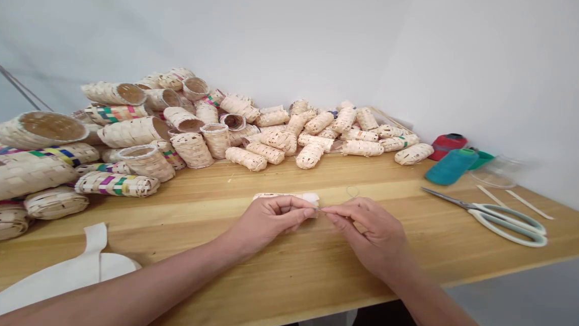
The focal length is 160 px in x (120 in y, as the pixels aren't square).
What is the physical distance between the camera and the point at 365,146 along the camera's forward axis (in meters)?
0.448

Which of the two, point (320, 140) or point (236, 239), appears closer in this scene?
point (236, 239)

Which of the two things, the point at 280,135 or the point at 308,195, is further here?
the point at 280,135

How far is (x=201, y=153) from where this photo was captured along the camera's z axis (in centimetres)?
39.8

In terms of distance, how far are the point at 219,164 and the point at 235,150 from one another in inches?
3.00

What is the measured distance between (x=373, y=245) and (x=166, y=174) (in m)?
0.421

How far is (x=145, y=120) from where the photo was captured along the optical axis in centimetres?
36.6

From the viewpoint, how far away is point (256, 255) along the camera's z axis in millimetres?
228

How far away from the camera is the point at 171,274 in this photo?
0.152m

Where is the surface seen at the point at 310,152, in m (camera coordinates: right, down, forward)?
(0.053, -0.037, 0.413)

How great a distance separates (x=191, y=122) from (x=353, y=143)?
1.518 feet

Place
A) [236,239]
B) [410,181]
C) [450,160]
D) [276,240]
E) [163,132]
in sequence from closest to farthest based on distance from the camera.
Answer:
[236,239]
[276,240]
[450,160]
[410,181]
[163,132]

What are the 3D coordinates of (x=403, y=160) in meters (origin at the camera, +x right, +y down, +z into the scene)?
(0.302, -0.010, 0.421)

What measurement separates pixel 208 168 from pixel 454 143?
2.125 feet

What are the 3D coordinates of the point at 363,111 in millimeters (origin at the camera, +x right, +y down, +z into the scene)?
(263, -244, 566)

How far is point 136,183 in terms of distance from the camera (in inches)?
12.18

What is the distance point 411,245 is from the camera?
23.9cm

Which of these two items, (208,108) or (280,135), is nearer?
(280,135)

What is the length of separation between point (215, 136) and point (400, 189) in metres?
0.463

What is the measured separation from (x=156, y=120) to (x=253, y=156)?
27.2 cm

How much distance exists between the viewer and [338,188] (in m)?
0.351

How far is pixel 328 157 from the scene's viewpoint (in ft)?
1.563

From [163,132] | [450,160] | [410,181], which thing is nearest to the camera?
[450,160]
